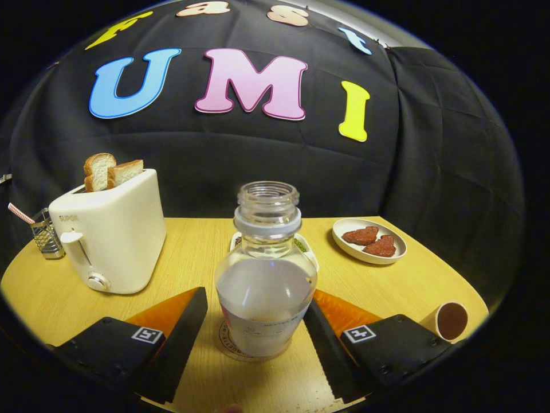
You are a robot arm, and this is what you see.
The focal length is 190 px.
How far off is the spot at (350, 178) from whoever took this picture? approximately 73.1 centimeters
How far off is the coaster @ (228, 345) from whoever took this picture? approximately 14.3 centimeters
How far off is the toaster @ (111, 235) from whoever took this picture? approximately 14.8 centimeters
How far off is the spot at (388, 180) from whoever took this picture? approximately 83.8 centimeters
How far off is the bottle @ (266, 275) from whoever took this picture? approximately 9.1 centimeters
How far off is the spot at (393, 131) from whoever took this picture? approximately 75.5 centimeters
